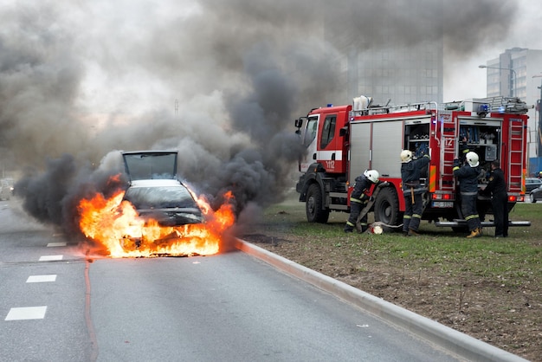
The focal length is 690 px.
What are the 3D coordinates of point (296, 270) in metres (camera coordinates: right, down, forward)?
(0.37, 1.30, 10.02)

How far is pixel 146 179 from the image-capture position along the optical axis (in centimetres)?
1502

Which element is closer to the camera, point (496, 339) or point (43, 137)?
point (496, 339)

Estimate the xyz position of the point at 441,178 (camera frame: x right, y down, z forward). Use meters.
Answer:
(3.60, -0.05, 14.62)

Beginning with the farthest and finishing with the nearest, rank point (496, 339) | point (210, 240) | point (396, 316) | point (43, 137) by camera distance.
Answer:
point (43, 137) → point (210, 240) → point (396, 316) → point (496, 339)

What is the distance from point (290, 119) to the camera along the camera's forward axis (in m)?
19.5

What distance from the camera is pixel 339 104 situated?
65.2 ft

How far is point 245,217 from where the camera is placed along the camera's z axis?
16.5 m

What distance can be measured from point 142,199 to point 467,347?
852cm

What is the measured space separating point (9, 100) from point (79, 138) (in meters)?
2.05

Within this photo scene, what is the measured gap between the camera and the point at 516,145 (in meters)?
15.4

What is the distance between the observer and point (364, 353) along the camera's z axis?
5.79 m

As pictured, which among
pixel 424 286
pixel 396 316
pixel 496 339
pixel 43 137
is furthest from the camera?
pixel 43 137

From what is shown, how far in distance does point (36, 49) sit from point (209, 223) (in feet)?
29.6

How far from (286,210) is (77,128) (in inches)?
370

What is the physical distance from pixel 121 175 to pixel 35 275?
5.41m

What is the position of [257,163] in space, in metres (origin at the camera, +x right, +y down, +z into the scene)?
(-0.33, -0.44, 17.08)

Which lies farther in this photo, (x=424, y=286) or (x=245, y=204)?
(x=245, y=204)

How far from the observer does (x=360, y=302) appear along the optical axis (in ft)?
25.5

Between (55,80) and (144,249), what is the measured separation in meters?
8.46

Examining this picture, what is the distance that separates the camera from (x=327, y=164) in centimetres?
1794

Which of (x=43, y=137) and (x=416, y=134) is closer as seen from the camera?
(x=416, y=134)

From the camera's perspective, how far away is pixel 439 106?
583 inches
